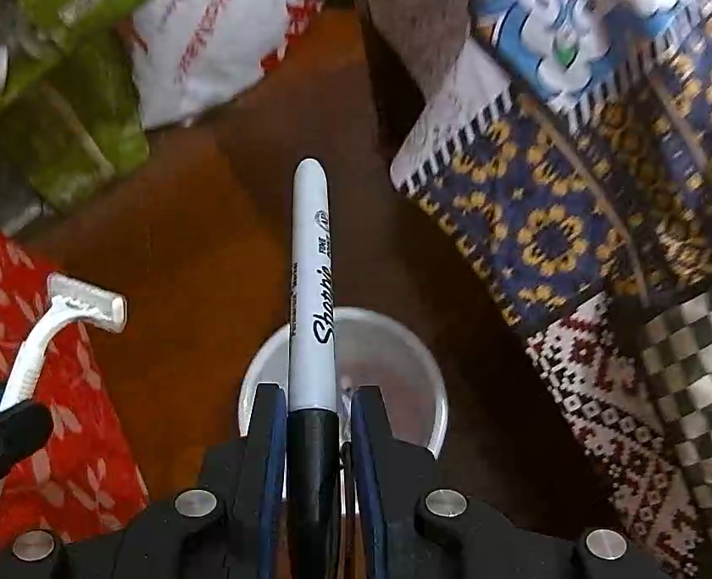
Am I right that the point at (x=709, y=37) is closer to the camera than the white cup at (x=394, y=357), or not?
yep
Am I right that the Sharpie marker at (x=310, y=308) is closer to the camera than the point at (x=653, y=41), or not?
yep
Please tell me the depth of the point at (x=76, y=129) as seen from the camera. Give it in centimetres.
I'd say 66.5 centimetres.
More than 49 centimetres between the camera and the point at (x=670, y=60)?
nope
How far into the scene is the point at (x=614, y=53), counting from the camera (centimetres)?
I'd estimate 23.3 centimetres.
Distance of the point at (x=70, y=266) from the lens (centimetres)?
That's 76.0 centimetres.
